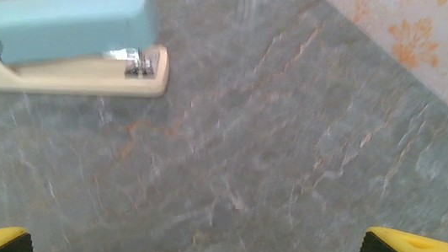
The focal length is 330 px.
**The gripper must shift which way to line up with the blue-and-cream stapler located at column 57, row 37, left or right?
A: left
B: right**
A

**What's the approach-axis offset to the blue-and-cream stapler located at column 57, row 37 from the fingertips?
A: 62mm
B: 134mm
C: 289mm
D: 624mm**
B

